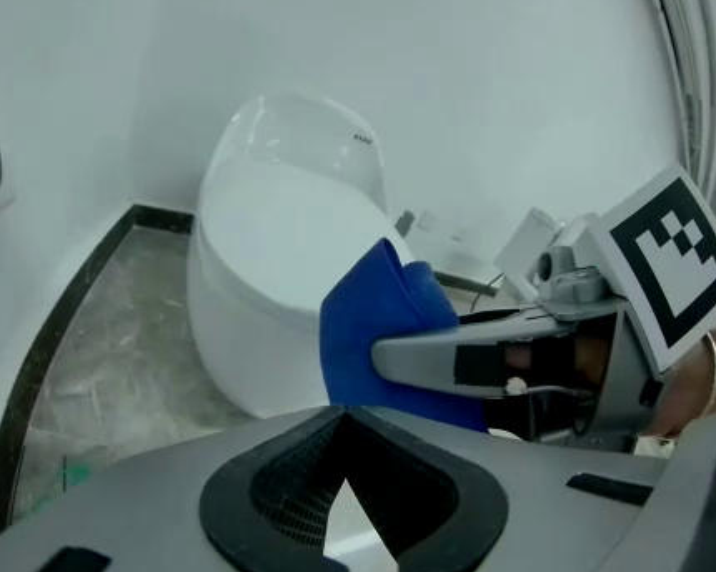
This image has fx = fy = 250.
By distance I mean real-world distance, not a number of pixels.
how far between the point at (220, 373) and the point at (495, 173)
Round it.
141 cm.
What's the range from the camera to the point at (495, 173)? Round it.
115 cm.
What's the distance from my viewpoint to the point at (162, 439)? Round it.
38 cm.
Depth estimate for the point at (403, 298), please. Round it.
15 cm.
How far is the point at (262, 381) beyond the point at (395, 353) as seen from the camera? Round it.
21 cm.
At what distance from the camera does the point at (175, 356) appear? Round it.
52 cm.
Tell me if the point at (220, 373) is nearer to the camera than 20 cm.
No.
